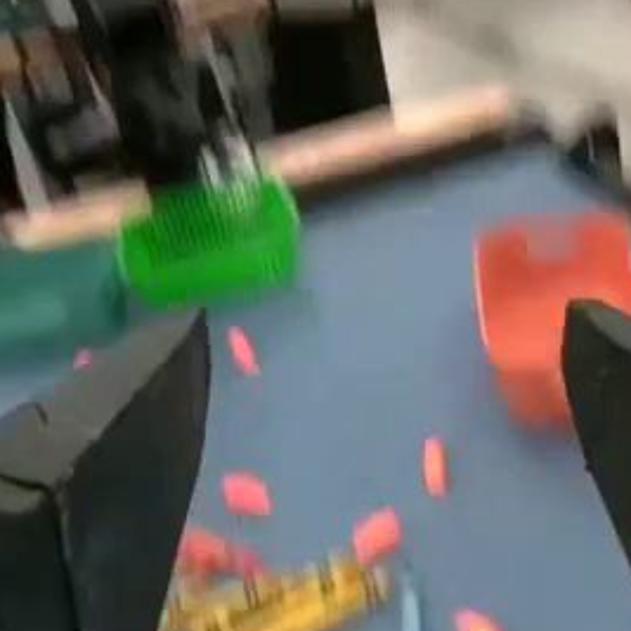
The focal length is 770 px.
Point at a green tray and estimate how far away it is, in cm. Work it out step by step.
Pixel: (211, 246)
Opposite edges: (118, 252), (299, 235)
Size in the image = sqrt((299 - 118)^2 + (252 - 235)^2) = 182 px
True size: about 15.3 cm
Distance from the camera = focal length * true size / size in the image = 770 * 15.3 / 182 = 64.7 cm
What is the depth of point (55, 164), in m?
0.53
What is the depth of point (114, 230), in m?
0.67
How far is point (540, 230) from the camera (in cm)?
54.6
